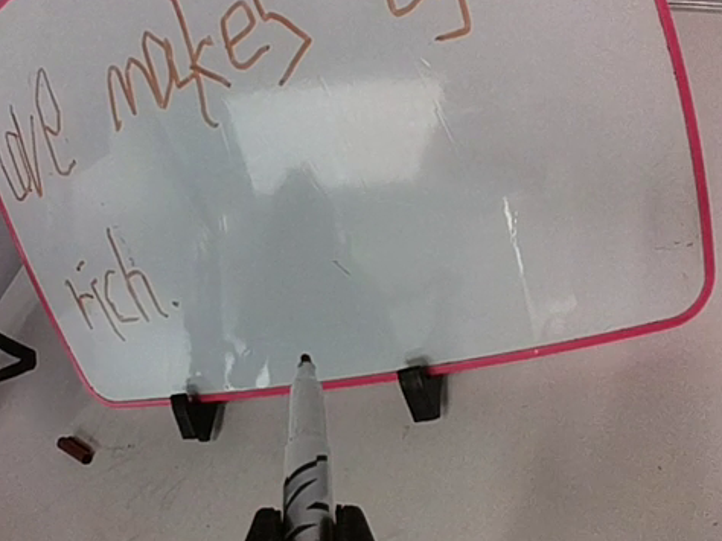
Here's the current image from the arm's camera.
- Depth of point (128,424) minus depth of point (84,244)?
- ~71 mm
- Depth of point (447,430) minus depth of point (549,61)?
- ~77 mm
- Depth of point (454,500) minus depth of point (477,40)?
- ~49 mm
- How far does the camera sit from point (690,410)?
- ~227 mm
